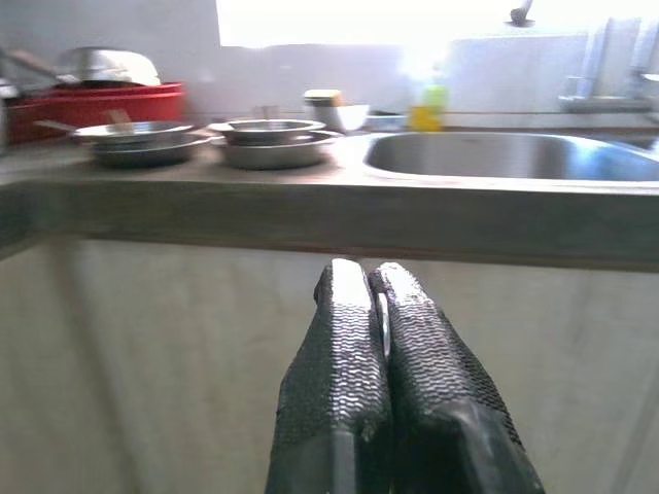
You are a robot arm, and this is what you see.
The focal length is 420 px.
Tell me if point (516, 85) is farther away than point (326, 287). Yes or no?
Yes.
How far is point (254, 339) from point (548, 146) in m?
0.668
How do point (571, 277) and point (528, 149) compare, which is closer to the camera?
point (571, 277)
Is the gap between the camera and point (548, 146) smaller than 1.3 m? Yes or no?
Yes.
